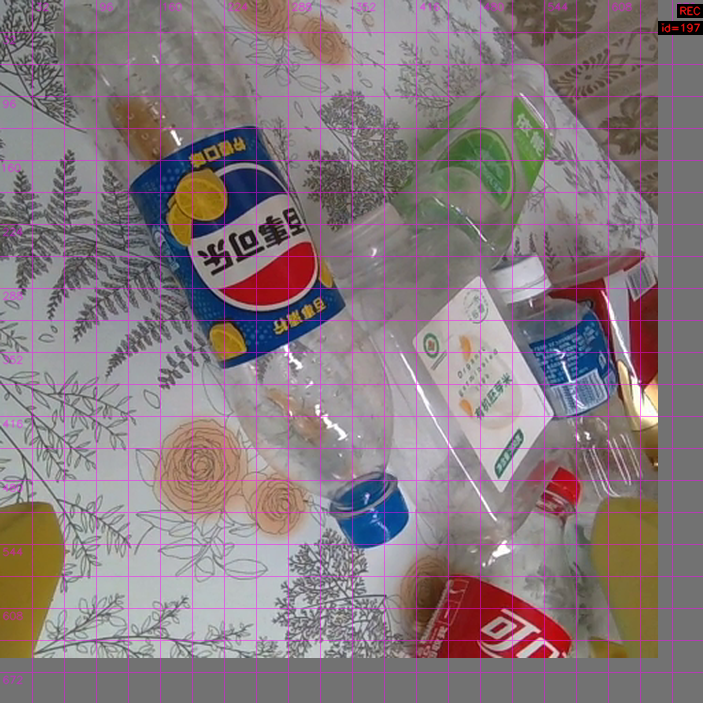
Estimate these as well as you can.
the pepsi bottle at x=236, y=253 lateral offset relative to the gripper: 3.0 centimetres left
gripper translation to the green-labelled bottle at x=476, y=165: 7.9 centimetres right, 2.9 centimetres up and 21.1 centimetres forward
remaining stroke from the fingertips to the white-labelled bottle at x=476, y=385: 14.7 centimetres
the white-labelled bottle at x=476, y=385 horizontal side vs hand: Right
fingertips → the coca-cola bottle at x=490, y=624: 19.6 centimetres
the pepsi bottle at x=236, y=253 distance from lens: 18.8 centimetres
